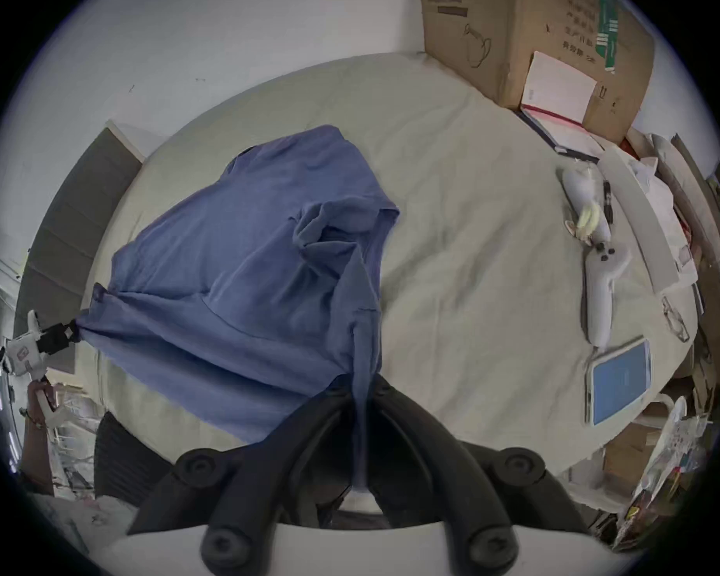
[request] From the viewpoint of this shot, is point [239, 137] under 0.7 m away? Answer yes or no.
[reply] Yes
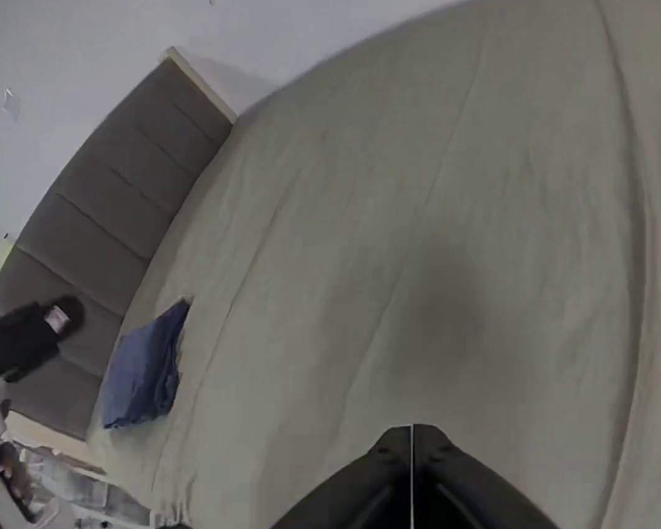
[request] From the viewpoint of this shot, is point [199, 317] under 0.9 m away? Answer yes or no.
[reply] Yes
